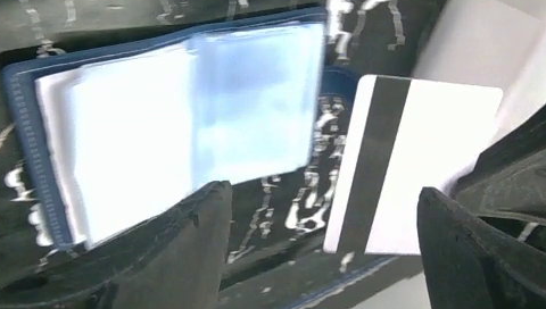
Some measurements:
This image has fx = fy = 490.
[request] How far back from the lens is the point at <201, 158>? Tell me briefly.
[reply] 274 mm, roughly.
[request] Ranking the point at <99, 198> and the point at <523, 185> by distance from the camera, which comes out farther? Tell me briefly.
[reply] the point at <99, 198>
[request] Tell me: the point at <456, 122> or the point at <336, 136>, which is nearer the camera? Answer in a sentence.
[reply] Pretty sure it's the point at <456, 122>.
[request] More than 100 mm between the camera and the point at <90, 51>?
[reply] Yes.
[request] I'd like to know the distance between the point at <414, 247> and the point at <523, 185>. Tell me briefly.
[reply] Approximately 53 mm.
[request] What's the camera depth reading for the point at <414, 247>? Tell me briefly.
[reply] Somewhere near 212 mm.
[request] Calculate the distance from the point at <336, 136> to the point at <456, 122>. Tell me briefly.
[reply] Around 170 mm.
